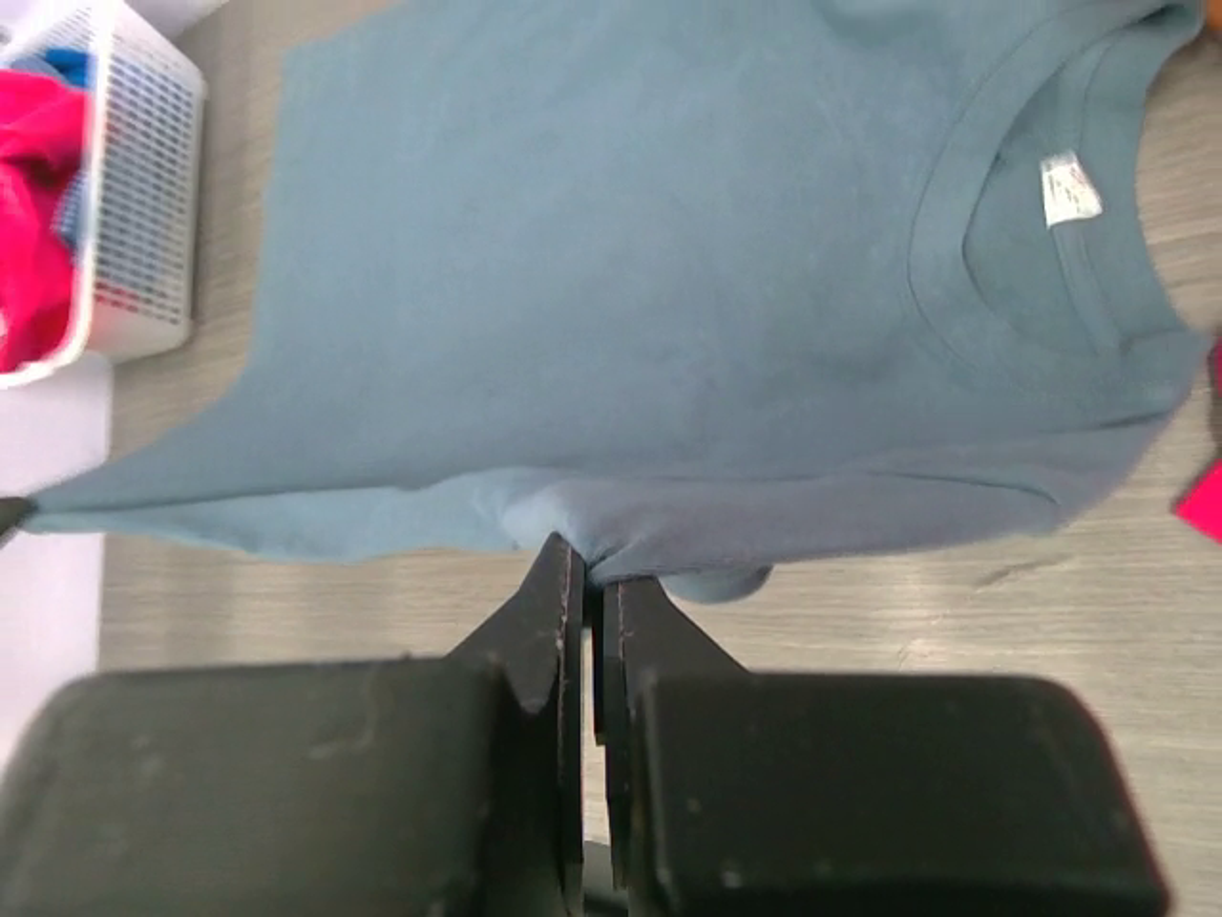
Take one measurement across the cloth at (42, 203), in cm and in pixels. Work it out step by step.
Physical span ≈ 23.3 cm
Endpoints: (42, 77), (42, 356)
Span in the image = 356 - 77 = 279 px
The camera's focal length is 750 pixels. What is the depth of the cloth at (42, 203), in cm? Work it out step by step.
Depth = focal length · physical span / span in the image = 750 · 23.3 / 279 = 62.6 cm
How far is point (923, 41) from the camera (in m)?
0.358
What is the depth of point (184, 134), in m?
0.680
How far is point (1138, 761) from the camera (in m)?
0.293
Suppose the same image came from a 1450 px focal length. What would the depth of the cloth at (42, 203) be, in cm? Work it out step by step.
Depth = focal length · physical span / span in the image = 1450 · 23.3 / 279 = 121.1 cm
